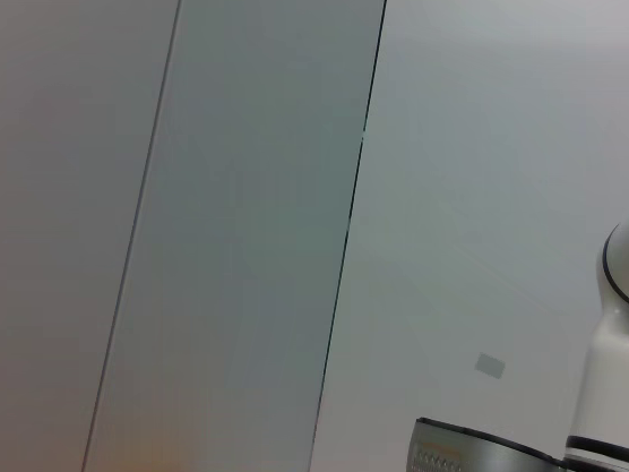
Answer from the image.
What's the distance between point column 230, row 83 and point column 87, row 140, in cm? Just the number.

18.4

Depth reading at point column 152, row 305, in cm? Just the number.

55.2

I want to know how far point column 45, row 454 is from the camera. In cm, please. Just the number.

46.8

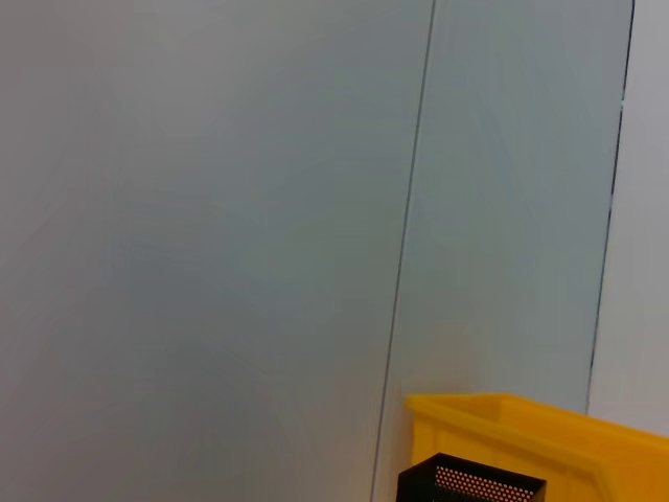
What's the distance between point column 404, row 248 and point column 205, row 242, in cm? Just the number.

20.1

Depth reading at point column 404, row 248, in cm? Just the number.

56.1

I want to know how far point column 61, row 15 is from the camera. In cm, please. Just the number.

35.3

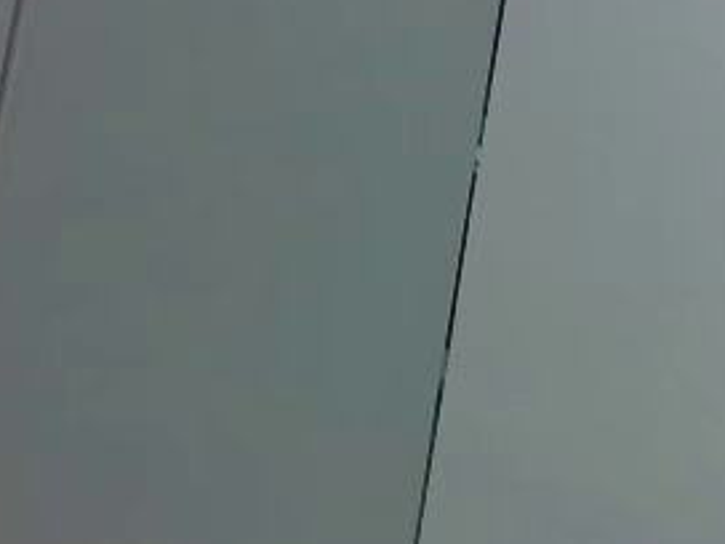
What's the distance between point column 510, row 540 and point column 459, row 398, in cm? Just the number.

8.2

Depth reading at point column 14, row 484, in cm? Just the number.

56.1

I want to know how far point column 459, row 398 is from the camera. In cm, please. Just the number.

88.0

